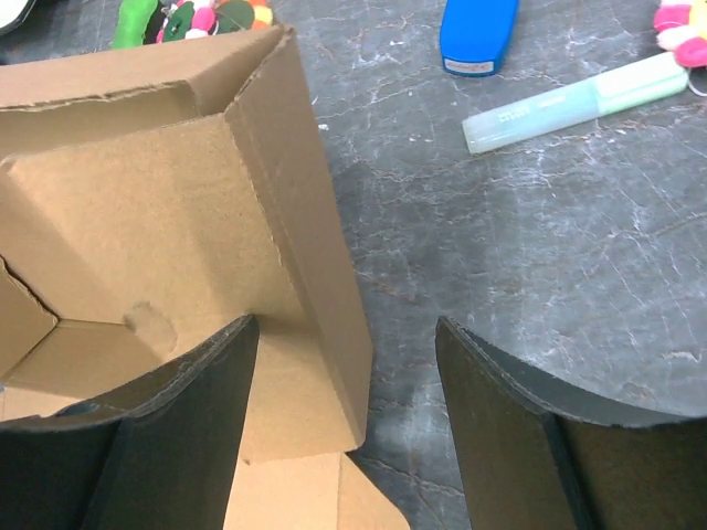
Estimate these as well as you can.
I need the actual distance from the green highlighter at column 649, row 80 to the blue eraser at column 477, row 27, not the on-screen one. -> 99 mm
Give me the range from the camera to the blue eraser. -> 258 mm
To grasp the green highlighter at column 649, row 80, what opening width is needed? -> 22 mm
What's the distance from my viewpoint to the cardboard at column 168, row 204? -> 130 mm
